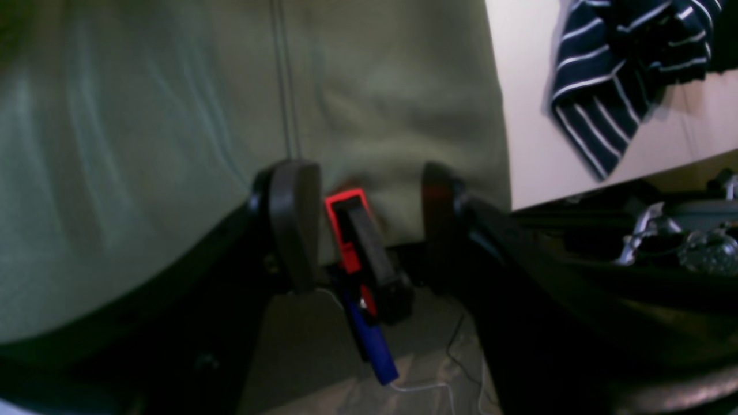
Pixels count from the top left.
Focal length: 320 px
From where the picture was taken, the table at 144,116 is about 19 cm away.
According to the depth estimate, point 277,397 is 89 cm from the camera.
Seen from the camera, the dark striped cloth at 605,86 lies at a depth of 31 cm.
